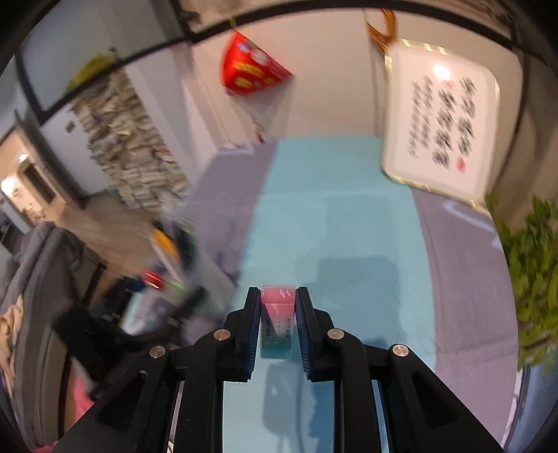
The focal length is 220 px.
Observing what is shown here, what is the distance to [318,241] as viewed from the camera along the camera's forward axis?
283 millimetres

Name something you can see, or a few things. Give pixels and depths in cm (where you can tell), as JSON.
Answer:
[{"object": "turquoise cloth", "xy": [331, 223], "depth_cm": 29.5}, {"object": "green plant", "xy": [534, 265]}, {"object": "pen cup", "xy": [174, 272], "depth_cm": 19.2}]

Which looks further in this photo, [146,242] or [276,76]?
[146,242]

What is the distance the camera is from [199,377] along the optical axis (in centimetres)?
5.4

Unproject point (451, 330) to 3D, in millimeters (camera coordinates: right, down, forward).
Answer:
(197, 105, 166)

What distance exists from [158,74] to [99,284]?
4.428ft

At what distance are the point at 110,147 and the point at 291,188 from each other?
4.089 ft

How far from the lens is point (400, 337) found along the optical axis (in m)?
0.184

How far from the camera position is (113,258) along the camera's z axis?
3.914 feet

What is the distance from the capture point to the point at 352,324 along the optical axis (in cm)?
20.9

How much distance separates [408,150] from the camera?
0.900ft

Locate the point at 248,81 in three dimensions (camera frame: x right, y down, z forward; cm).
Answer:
(-7.0, -37.9, 41.6)

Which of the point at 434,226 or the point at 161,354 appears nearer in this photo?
the point at 161,354

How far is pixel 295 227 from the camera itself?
0.306 meters

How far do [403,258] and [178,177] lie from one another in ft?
3.568

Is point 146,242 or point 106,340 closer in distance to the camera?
point 106,340

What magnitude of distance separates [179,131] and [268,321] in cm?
78.3

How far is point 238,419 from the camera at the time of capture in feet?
0.553
